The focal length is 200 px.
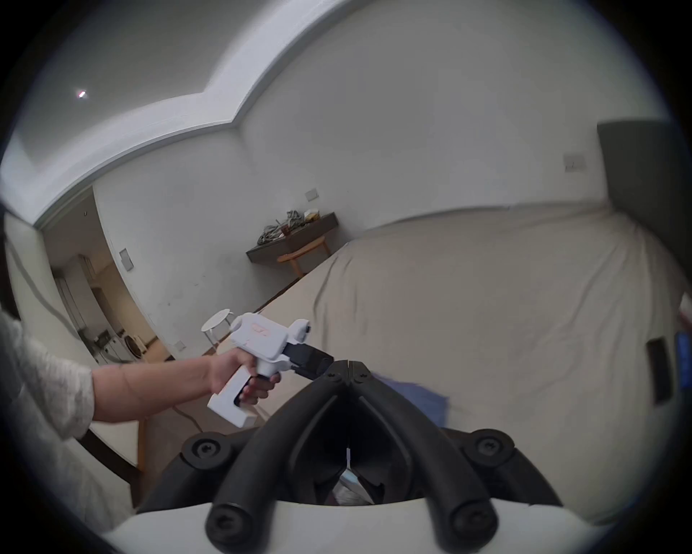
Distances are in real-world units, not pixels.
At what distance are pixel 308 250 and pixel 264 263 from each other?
1.058m

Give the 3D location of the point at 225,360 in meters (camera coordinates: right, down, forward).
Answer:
(-0.212, 0.147, 0.303)

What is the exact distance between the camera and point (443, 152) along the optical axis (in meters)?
1.083

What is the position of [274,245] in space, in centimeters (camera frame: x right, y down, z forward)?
(-62.9, -27.8, 172.6)

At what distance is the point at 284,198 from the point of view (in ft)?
7.291

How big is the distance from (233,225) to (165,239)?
796 millimetres

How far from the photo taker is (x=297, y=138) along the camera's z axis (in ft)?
5.462

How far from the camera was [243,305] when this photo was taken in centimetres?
215.4

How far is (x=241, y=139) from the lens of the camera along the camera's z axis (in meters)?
2.031

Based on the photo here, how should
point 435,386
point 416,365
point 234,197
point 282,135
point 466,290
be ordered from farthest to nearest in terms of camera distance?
point 234,197, point 282,135, point 466,290, point 416,365, point 435,386

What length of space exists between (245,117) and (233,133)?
264 mm

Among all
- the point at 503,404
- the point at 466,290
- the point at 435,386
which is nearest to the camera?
the point at 503,404

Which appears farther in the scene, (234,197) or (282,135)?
(234,197)

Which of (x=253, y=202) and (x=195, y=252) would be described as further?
(x=253, y=202)

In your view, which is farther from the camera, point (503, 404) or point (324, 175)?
point (324, 175)

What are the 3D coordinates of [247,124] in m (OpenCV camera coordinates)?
(-1.215, -1.893, 1.902)

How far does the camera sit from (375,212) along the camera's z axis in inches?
65.46

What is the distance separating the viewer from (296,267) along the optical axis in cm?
155.1

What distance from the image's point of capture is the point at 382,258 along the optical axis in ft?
3.456

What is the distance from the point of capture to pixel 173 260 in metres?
1.607

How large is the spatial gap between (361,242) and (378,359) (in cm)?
112.6

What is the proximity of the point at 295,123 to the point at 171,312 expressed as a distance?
2.231 metres

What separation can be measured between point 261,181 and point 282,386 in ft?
8.169
